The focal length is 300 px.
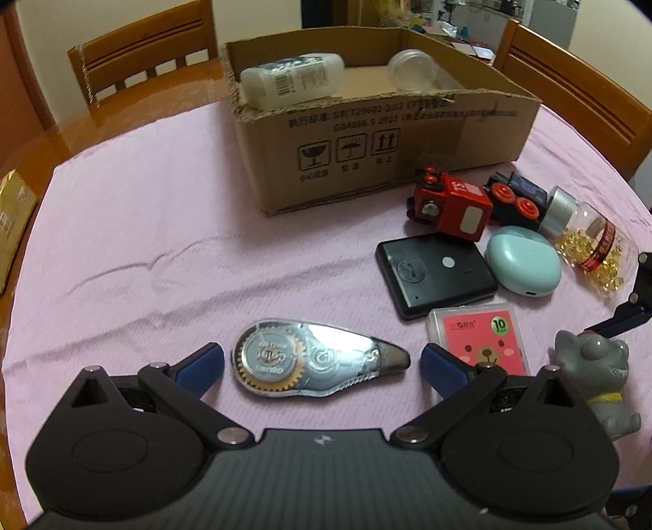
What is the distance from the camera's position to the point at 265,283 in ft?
0.570

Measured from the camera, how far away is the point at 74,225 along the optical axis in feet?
0.677

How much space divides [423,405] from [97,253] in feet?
0.802

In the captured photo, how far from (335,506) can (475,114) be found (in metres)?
0.234

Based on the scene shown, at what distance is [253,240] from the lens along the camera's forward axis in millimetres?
192

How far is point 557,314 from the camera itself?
0.160 meters

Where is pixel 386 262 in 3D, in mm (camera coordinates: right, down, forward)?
(37, -7, 173)

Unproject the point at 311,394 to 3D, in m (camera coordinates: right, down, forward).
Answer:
(-0.005, 0.056, 0.134)

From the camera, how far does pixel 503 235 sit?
17.1 centimetres

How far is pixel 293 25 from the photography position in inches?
58.87

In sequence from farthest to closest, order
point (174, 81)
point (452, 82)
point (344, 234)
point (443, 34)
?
point (443, 34), point (174, 81), point (452, 82), point (344, 234)

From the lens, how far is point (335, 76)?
24.1 centimetres

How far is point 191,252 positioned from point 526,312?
0.221 m

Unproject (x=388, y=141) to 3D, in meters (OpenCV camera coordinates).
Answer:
(0.043, -0.086, 0.180)

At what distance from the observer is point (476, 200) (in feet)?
0.524

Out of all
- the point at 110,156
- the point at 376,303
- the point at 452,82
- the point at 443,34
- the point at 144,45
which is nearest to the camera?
the point at 376,303

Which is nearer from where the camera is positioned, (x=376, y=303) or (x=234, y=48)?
(x=376, y=303)

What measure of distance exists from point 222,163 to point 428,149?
0.168 m

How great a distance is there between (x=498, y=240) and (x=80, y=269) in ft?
0.986

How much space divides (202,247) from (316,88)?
6.97 inches

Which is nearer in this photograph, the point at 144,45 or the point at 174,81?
the point at 174,81

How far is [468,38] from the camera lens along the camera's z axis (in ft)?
9.659

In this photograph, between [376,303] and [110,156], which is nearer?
[376,303]
